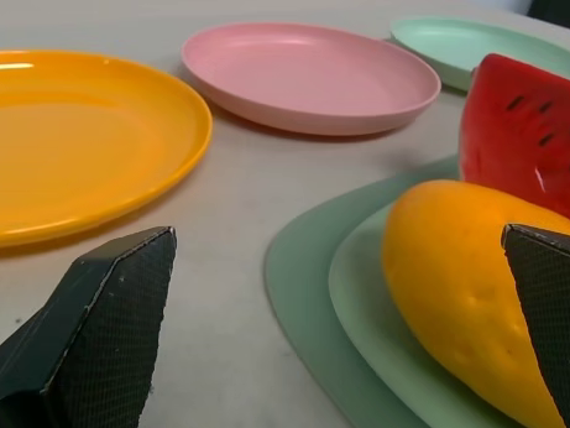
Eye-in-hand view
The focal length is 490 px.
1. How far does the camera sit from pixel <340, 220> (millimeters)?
237 millimeters
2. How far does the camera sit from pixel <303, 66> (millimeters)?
397 millimeters
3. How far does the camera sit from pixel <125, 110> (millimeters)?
300 millimeters
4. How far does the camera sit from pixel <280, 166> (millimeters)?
276 millimeters
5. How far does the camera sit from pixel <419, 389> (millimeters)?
159 millimeters
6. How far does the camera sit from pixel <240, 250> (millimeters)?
215 millimeters
